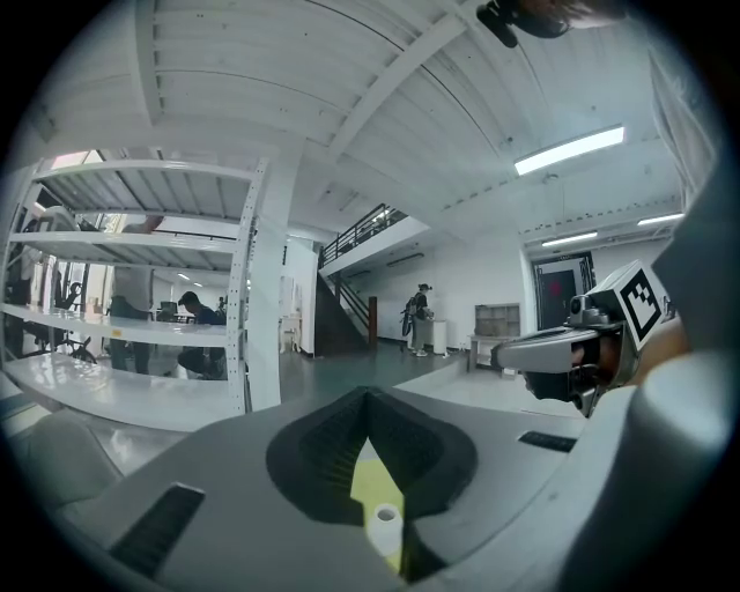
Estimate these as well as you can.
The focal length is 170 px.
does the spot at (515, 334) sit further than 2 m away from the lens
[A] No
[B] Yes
[B] Yes
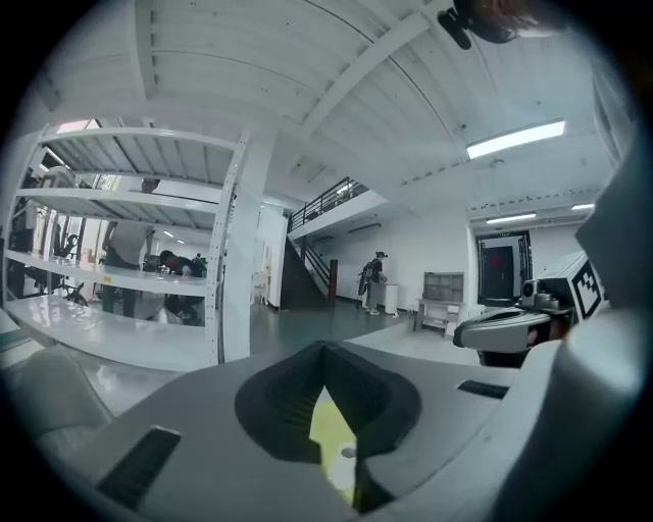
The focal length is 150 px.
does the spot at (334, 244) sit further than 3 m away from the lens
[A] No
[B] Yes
[B] Yes
